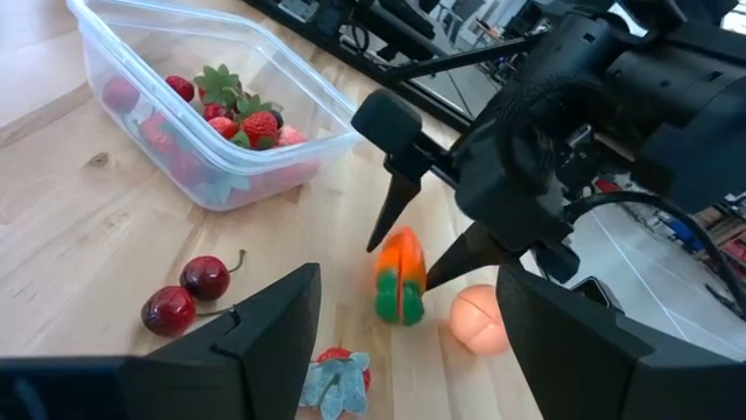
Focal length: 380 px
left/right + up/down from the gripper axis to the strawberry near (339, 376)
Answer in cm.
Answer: Left 3.0 centimetres, down 9.3 centimetres
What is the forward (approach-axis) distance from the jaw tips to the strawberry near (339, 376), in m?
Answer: 0.060 metres
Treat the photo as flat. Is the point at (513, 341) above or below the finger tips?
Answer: Below
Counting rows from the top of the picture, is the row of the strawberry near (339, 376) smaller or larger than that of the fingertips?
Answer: Larger
